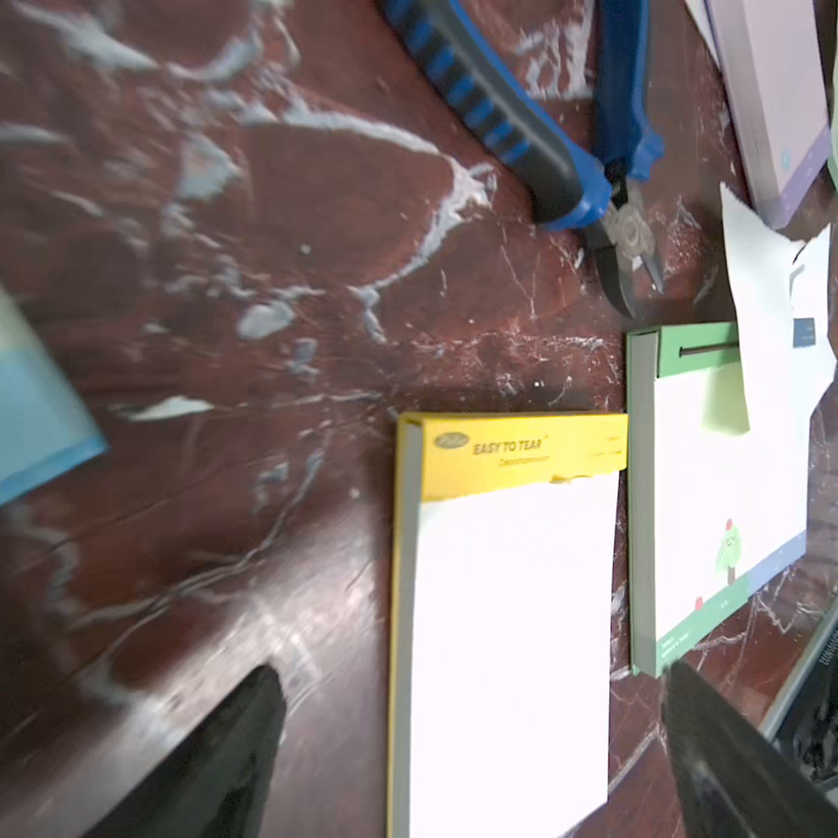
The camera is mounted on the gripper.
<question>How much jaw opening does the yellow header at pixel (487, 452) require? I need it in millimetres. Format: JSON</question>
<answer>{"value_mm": 21}</answer>
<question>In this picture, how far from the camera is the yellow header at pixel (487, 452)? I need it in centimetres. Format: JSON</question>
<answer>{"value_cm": 13.7}</answer>
